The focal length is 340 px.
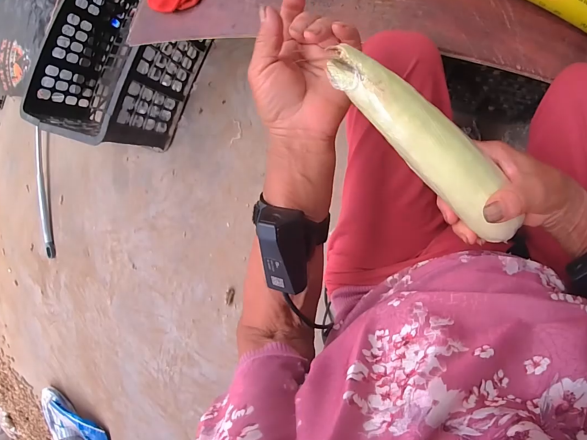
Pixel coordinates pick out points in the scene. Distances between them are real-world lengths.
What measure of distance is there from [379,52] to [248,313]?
29.5 centimetres

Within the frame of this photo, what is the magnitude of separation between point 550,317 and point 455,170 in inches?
5.36

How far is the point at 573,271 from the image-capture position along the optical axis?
21.2 centimetres

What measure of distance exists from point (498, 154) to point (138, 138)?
0.732m

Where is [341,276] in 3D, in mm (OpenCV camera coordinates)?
(60, 71, 418)

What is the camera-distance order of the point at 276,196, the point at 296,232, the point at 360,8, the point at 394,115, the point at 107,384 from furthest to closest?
the point at 107,384
the point at 360,8
the point at 276,196
the point at 296,232
the point at 394,115

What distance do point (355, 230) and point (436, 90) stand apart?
184mm

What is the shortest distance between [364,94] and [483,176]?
0.343 ft

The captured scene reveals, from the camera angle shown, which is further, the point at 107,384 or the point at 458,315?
the point at 107,384

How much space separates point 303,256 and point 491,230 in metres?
0.153

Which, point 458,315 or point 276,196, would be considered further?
point 276,196

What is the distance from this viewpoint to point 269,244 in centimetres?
24.4

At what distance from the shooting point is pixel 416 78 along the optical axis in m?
0.307

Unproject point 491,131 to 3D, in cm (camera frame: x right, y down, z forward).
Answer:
(41.2, -19.3, 60.9)

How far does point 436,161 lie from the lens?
220 millimetres

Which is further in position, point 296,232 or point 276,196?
point 276,196

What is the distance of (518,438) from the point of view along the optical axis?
0.357 feet

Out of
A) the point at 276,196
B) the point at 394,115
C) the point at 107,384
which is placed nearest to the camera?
the point at 394,115

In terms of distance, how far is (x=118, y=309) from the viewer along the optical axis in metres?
0.949

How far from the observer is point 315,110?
9.77 inches

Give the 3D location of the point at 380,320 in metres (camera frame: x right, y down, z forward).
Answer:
(0.068, 0.080, 0.254)

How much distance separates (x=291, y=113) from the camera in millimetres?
253

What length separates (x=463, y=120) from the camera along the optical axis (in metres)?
0.615
